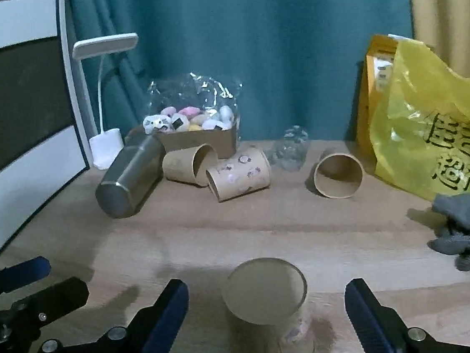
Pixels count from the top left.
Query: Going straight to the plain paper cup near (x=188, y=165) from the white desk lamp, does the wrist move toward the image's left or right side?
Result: Right
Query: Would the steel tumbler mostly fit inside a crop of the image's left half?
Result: Yes
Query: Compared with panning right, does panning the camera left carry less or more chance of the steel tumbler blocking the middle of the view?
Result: More
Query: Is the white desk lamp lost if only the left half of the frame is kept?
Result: No
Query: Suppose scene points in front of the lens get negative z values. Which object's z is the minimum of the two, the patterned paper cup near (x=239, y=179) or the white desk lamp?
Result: The white desk lamp
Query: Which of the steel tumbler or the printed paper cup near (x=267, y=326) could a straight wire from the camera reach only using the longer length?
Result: The steel tumbler
